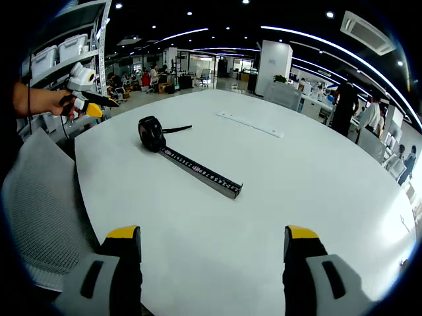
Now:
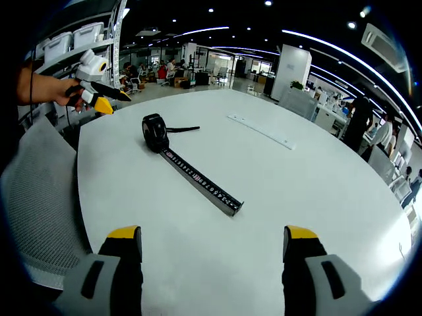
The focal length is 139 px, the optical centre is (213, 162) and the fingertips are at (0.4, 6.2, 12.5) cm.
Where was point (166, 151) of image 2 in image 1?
[164, 150]
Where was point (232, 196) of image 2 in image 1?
[231, 181]
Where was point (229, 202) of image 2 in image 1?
[230, 186]
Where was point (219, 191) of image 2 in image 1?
[219, 177]
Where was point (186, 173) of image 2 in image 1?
[186, 166]
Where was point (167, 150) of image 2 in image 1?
[164, 148]
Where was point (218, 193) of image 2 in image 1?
[218, 180]
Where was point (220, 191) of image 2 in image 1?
[220, 177]
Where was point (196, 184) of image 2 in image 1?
[197, 174]
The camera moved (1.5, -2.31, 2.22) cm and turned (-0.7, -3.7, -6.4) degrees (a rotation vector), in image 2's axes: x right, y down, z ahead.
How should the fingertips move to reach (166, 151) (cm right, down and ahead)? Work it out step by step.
Same point in image 1: (164, 150)
Lens distortion: too large to triangulate
Depth by eye ~ 32.8 cm
Right of the camera ~ -11.4 cm
Down from the camera ~ -2.7 cm
Offset = (right, down, depth) - fingertips = (-11.4, -2.7, 32.8) - (0.4, 6.2, 12.5) = (-11.8, -8.9, 20.3) cm
Between the fingers? no
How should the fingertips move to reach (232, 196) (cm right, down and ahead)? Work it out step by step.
Same point in image 1: (231, 181)
Lens distortion: too large to triangulate
Depth by eye ~ 26.0 cm
Right of the camera ~ 3.7 cm
Down from the camera ~ 6.5 cm
Offset = (right, down, depth) - fingertips = (3.7, 6.5, 26.0) - (0.4, 6.2, 12.5) = (3.3, 0.3, 13.5) cm
Between the fingers? no
